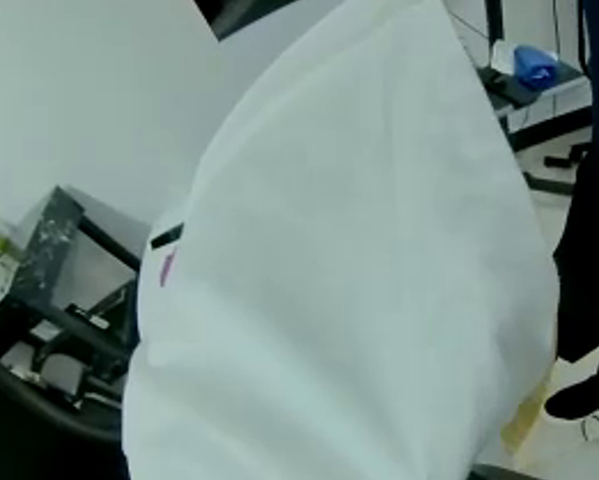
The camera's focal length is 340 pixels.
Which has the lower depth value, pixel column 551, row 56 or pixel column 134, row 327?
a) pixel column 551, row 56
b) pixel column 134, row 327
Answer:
a
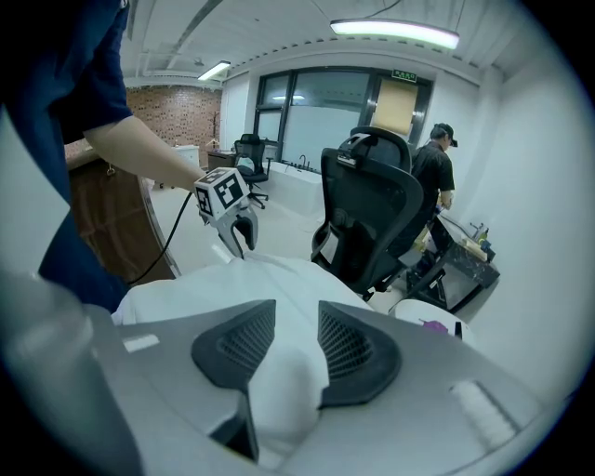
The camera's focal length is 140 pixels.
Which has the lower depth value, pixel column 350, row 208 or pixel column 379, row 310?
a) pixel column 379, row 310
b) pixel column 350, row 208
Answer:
b
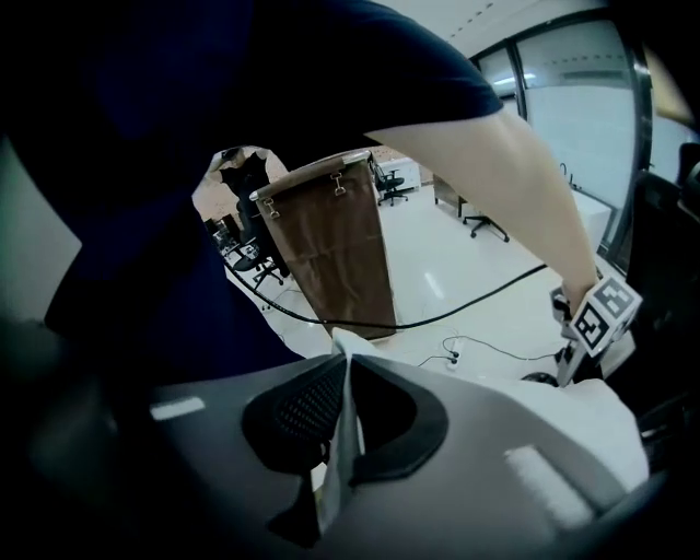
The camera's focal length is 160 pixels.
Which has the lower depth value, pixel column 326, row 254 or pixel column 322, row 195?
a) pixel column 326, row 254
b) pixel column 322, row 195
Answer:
b
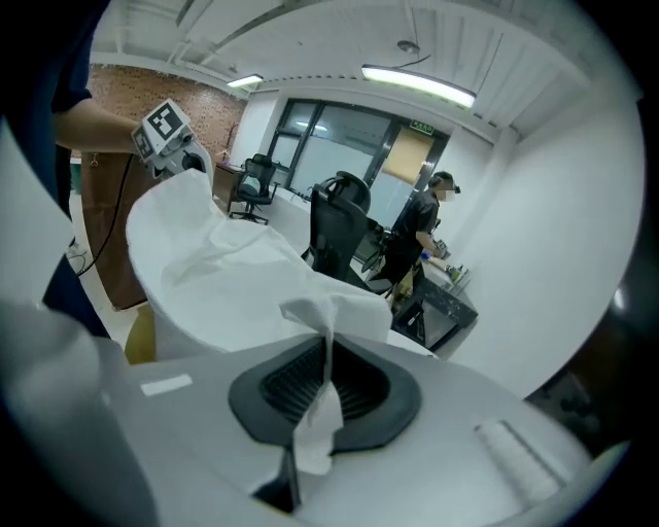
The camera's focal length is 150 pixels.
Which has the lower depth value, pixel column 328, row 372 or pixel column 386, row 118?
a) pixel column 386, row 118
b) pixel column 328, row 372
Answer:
b
